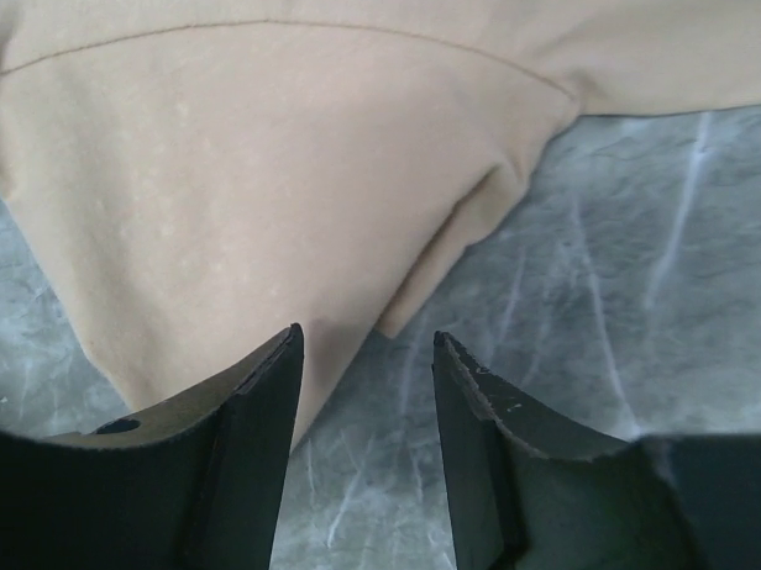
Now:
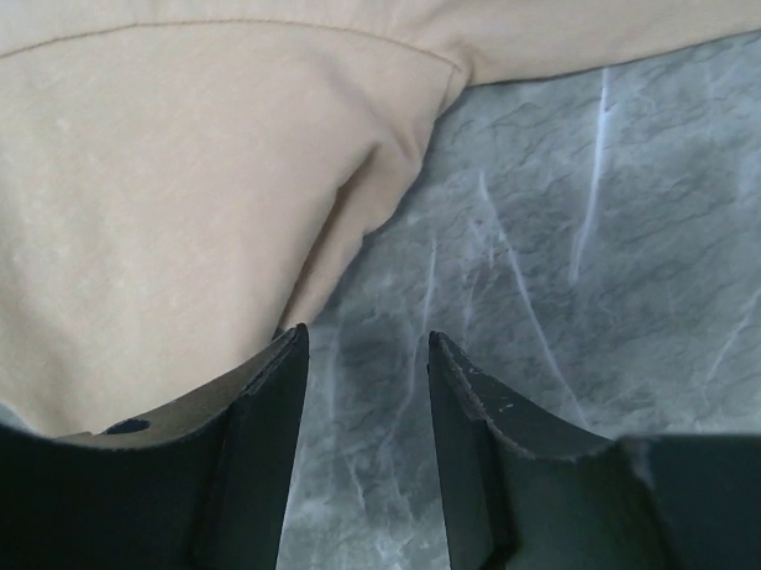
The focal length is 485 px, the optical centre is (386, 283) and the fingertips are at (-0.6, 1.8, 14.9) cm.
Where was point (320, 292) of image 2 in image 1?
[419, 296]
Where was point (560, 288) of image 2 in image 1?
[633, 313]
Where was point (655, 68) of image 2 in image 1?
[753, 117]
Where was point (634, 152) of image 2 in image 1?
[721, 194]
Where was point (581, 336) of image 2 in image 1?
[646, 360]
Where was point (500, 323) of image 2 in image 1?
[573, 341]
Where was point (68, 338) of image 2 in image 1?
[162, 314]
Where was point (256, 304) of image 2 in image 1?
[359, 301]
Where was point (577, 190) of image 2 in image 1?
[663, 224]
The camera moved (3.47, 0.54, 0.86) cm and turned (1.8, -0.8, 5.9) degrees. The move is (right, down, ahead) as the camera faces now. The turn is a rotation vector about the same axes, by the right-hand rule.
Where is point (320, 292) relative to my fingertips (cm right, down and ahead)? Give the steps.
Same point in image 1: (419, 296)
Lens distortion: small
Corrected for the turn = (419, 296) rotated by (-1.8, 0.8, -5.9) degrees = (428, 307)
Parallax in x = 428 - 320 = 108 px
Pixels from centre = 428 - 386 = 42 px
Depth = (focal length * move right - pixels from centre * move ahead) / parallax = (485 * 3.47 - 42 * 0.86) / 108 = (1682.95 - 36.12) / 108 = 1646.83 / 108 = 15.2 cm
Right of the camera = (x - centre x) * depth / focal length = (320 - 386) * 15.2 / 485 = -2.1 cm
Down from the camera = (y - centre y) * depth / focal length = (292 - 283) * 15.2 / 485 = 0.3 cm
Offset = (right, down, depth) - fingertips = (-2.1, 0.3, 15.2) - (-0.6, 1.8, 14.9) = (-1.5, -1.5, 0.3) cm
Is that point where the fingertips would close? maybe
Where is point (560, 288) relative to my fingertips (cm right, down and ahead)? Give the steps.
Same point in image 1: (633, 313)
Lens distortion: small
Corrected for the turn = (633, 313) rotated by (-1.8, 0.8, -5.9) degrees = (645, 302)
Parallax in x = 645 - 560 = 85 px
Pixels from centre = 645 - 386 = 259 px
Depth = (focal length * move right - pixels from centre * move ahead) / parallax = (485 * 3.47 - 259 * 0.86) / 85 = (1682.95 - 222.74) / 85 = 1460.21 / 85 = 17.2 cm
Right of the camera = (x - centre x) * depth / focal length = (560 - 386) * 17.2 / 485 = 6.2 cm
Down from the camera = (y - centre y) * depth / focal length = (288 - 283) * 17.2 / 485 = 0.2 cm
Offset = (right, down, depth) - fingertips = (6.2, 0.2, 17.2) - (-0.6, 1.8, 14.9) = (6.8, -1.6, 2.3) cm
Is that point where the fingertips would close? no
